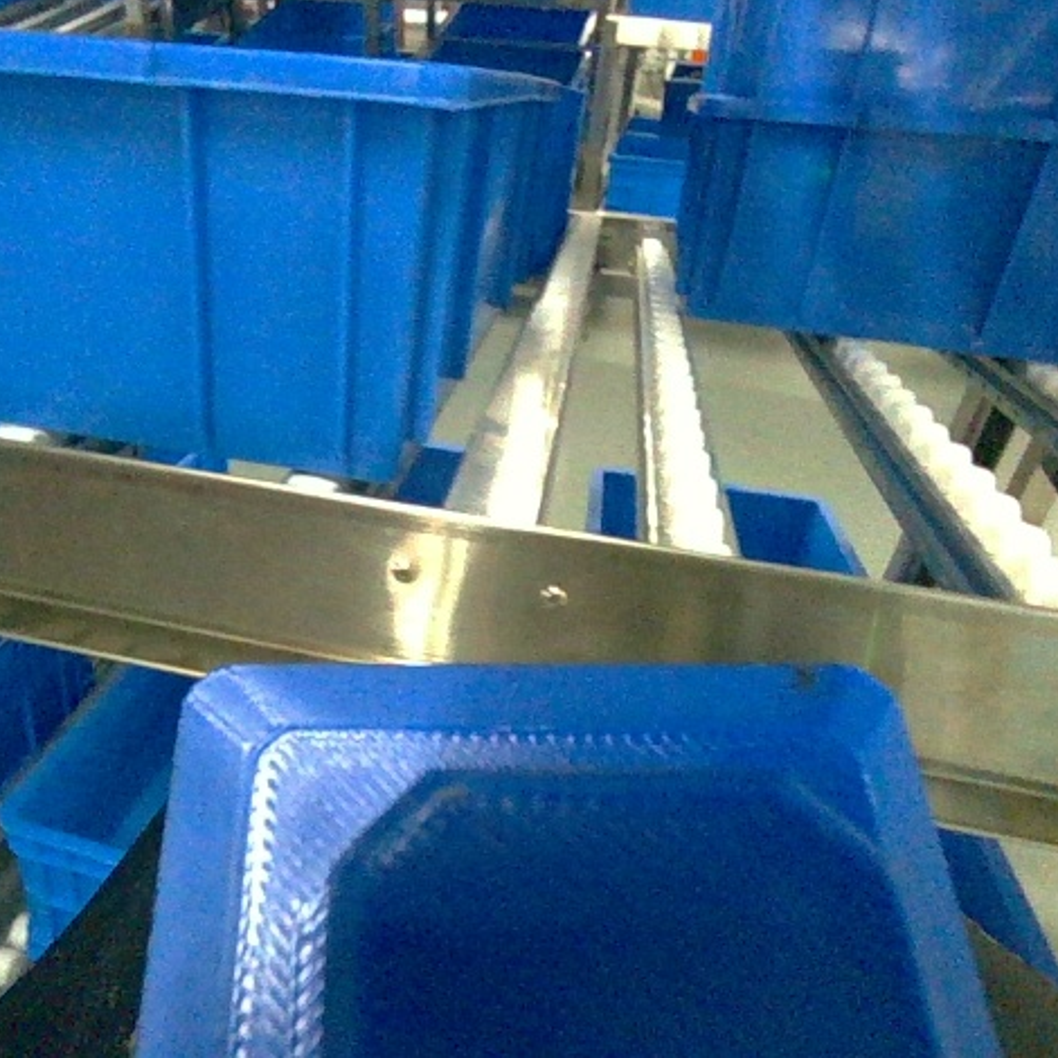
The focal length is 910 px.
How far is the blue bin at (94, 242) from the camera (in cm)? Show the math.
Real size ≈ 16.6 cm
Opposite edges: (76, 434), (113, 41)
Apparent size = √((113 − 76)² + (434 − 41)²) = 395 px
Distance = focal length × real size / apparent size = 910 × 16.6 / 395 = 38.2 cm
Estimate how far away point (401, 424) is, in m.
0.38
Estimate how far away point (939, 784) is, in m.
0.34
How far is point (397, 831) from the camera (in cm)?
6.9
